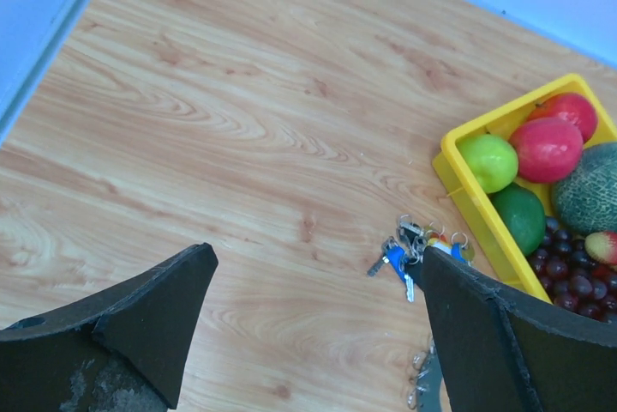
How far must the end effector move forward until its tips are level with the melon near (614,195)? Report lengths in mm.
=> That'd be 182 mm.
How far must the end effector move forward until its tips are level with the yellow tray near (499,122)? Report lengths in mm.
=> That'd be 288 mm.
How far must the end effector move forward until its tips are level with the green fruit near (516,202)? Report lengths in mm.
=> That'd be 189 mm.
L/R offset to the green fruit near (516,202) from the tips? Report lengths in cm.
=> Just about 22.5 cm to the right.
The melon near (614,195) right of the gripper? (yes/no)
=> Yes.
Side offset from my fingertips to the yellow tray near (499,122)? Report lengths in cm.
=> My estimate is 22.3 cm to the right.
